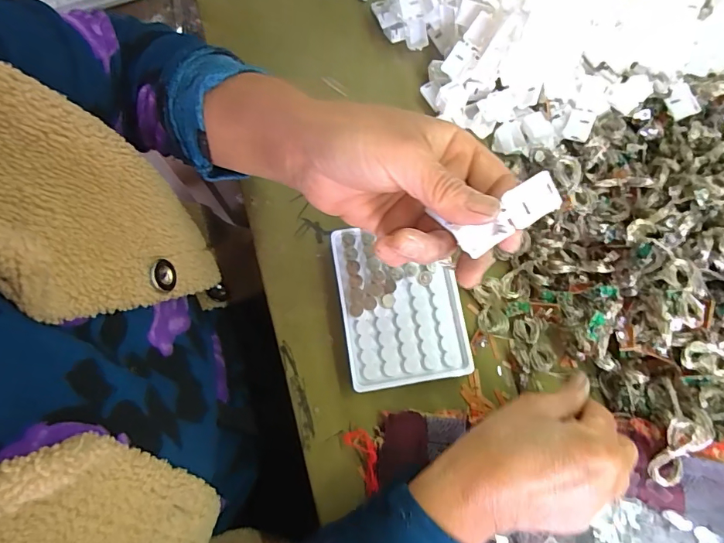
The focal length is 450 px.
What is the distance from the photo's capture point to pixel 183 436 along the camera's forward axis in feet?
1.006

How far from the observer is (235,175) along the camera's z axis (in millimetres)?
336

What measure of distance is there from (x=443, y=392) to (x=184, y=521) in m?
0.206

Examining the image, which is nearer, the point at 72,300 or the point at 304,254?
the point at 72,300

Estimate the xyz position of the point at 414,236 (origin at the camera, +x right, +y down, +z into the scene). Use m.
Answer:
(0.026, -0.017, 0.221)

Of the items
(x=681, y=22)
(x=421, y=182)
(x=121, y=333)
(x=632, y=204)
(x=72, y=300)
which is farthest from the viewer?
(x=681, y=22)

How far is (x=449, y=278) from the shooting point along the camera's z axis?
362 mm

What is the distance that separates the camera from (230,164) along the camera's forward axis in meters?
0.320

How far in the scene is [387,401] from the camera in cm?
36.4

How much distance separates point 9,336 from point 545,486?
11.55 inches

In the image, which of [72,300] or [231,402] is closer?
[72,300]

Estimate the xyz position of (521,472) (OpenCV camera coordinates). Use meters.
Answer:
(0.092, 0.116, 0.260)

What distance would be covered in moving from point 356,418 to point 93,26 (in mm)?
343

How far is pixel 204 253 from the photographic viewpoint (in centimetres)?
38.6

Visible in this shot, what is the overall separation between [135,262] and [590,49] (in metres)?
0.410

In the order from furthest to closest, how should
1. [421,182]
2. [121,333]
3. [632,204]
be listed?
[632,204], [121,333], [421,182]

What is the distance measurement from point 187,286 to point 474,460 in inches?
9.48

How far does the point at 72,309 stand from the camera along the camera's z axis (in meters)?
0.262

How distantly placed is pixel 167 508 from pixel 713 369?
37.5 centimetres

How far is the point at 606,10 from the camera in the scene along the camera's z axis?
38.4 centimetres

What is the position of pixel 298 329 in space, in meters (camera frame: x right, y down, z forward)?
(-0.053, 0.048, 0.376)

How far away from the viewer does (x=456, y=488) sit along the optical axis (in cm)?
26.6
